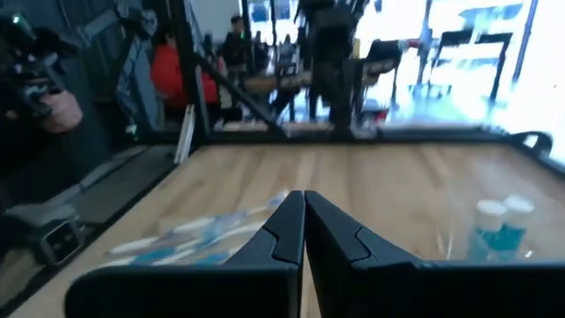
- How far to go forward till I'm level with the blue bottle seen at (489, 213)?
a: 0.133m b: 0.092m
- a
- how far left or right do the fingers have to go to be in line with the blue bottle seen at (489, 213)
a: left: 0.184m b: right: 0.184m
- b
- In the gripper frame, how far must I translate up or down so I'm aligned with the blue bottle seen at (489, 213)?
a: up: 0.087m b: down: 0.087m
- b
